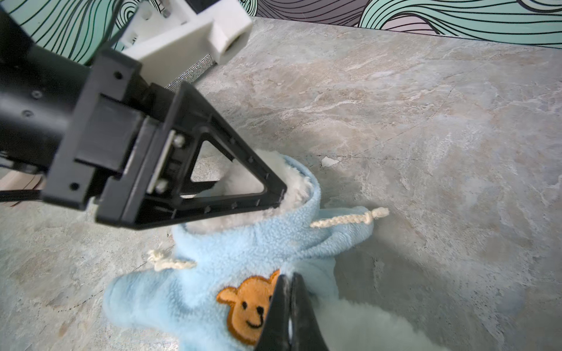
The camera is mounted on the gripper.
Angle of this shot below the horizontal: 53°
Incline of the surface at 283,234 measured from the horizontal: 32°
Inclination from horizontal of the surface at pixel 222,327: 4°
